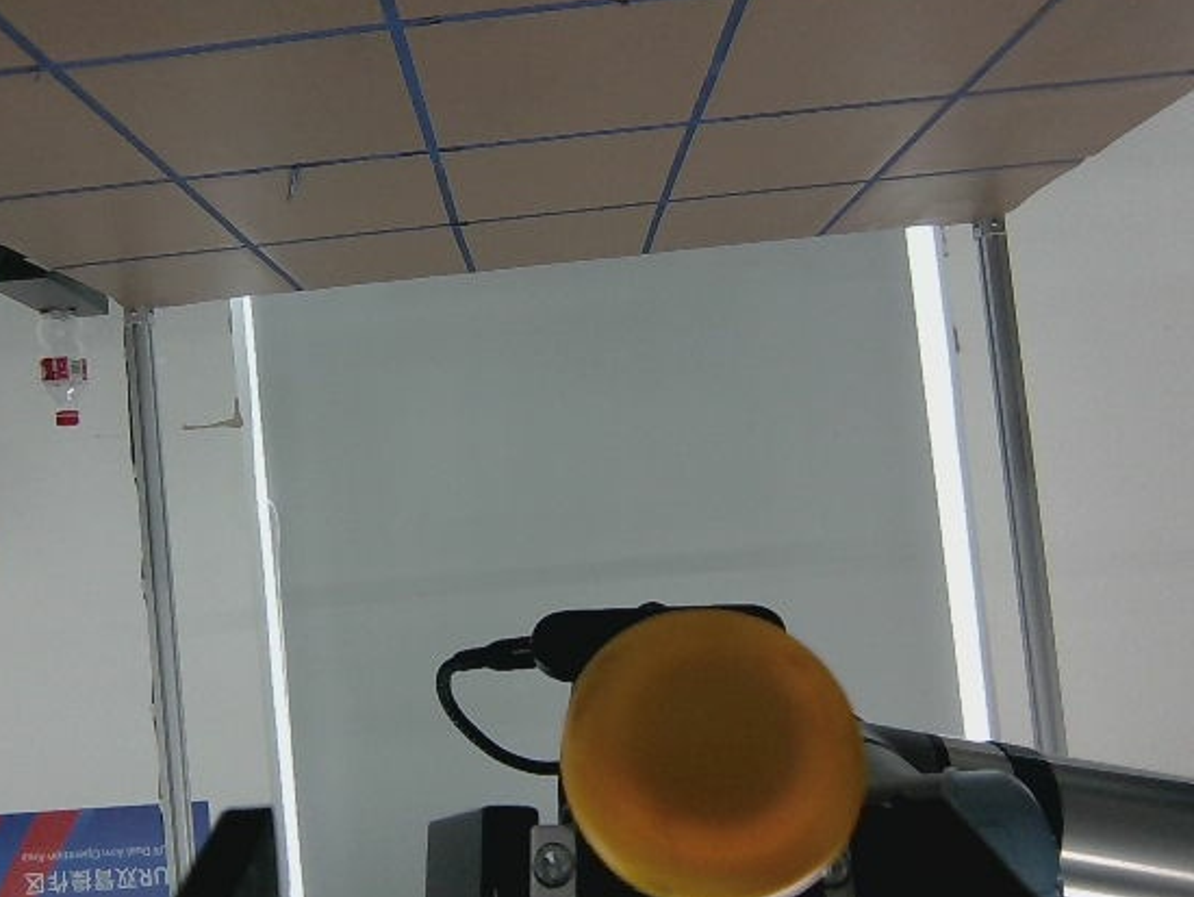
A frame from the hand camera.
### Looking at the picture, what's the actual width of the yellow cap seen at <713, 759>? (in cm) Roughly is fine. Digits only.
4

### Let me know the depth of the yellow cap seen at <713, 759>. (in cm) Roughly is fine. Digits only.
13

